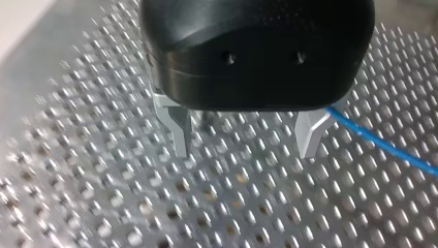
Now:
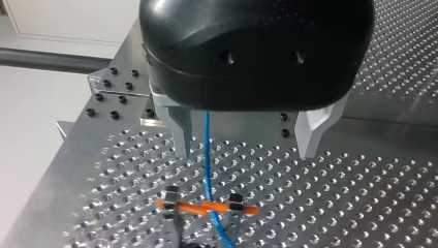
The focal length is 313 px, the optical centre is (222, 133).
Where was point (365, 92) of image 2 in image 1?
out of view
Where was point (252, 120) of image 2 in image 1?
out of view
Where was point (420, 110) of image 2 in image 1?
out of view
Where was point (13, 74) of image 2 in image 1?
out of view
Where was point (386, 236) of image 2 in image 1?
[394, 91]
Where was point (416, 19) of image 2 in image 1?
out of view
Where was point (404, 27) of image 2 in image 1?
out of view
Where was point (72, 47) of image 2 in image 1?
out of view
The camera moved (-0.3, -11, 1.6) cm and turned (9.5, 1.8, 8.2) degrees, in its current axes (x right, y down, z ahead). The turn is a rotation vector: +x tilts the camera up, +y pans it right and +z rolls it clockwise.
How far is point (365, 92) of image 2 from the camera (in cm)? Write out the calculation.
In image 1: out of view, so can't triangulate
Depth ~ 46.0 cm
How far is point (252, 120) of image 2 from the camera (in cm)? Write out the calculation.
In image 1: out of view, so can't triangulate
Depth ~ 40.1 cm
